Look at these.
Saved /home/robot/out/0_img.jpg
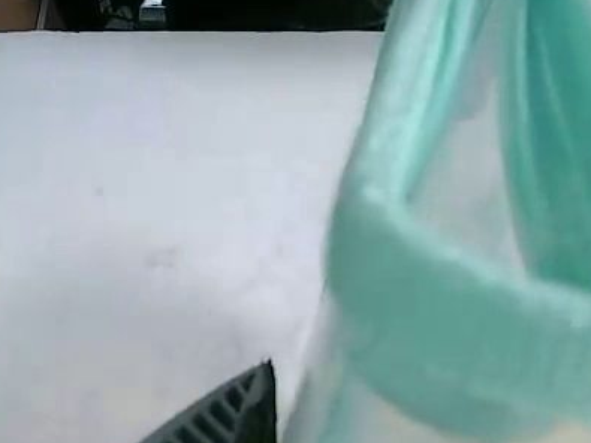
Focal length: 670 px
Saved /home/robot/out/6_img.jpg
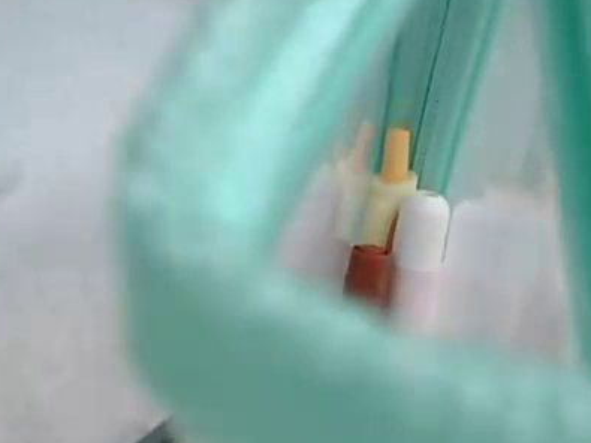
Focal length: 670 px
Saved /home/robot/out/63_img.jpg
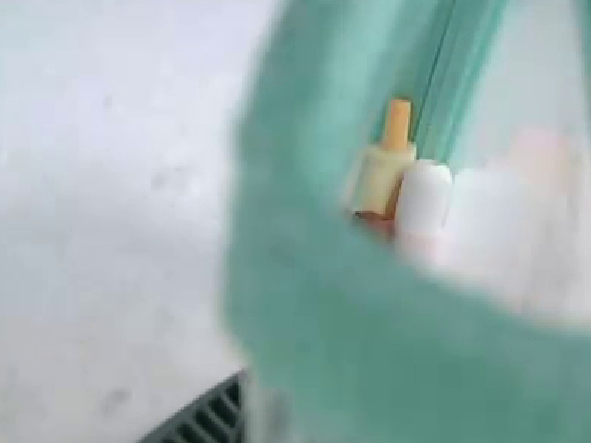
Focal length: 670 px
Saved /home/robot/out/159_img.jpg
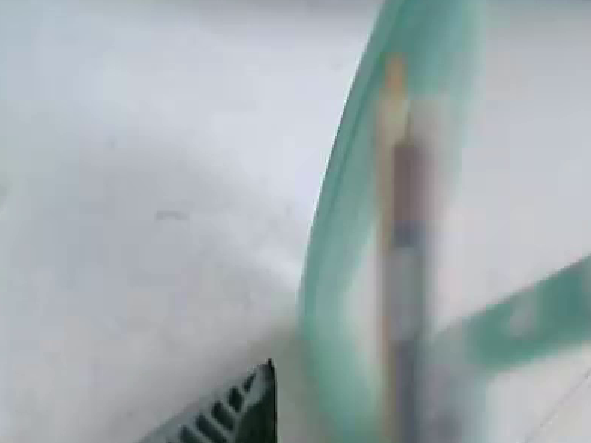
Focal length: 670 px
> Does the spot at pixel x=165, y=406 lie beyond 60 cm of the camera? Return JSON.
{"estimate": false}
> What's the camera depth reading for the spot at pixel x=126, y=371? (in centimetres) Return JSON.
{"estimate_cm": 29.5}
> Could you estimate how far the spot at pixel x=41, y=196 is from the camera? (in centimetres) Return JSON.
{"estimate_cm": 35.8}
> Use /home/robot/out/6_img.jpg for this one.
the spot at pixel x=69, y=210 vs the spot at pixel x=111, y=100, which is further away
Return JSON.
{"estimate": "spot at pixel x=111, y=100"}
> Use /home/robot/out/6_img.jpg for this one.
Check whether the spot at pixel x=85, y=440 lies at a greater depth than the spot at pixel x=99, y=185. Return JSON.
{"estimate": false}
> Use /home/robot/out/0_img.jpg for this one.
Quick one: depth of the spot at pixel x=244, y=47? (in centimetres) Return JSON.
{"estimate_cm": 49.9}
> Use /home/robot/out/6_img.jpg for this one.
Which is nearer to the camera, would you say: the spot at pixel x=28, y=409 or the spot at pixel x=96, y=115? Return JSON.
{"estimate": "spot at pixel x=28, y=409"}
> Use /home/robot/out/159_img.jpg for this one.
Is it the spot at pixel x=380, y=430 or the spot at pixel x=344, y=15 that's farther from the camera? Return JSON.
{"estimate": "spot at pixel x=344, y=15"}
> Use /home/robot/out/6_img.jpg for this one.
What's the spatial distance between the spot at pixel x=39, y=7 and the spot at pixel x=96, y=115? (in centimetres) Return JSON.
{"estimate_cm": 11.1}
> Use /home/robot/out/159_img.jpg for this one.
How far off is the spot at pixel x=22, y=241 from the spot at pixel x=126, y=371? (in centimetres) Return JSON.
{"estimate_cm": 9.3}
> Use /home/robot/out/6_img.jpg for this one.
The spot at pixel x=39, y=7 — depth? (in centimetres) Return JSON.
{"estimate_cm": 43.3}
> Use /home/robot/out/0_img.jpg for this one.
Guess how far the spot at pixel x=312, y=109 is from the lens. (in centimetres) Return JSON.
{"estimate_cm": 44.8}
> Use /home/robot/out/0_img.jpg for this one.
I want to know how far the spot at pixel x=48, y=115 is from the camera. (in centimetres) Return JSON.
{"estimate_cm": 43.4}
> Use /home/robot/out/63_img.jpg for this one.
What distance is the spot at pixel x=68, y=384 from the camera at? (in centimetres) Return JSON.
{"estimate_cm": 26.2}
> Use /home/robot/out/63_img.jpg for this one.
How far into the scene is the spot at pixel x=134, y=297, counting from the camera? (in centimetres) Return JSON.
{"estimate_cm": 28.9}
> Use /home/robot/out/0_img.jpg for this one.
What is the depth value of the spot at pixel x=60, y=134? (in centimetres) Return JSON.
{"estimate_cm": 42.1}
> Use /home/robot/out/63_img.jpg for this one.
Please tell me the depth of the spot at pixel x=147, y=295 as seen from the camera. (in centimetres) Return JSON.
{"estimate_cm": 29.0}
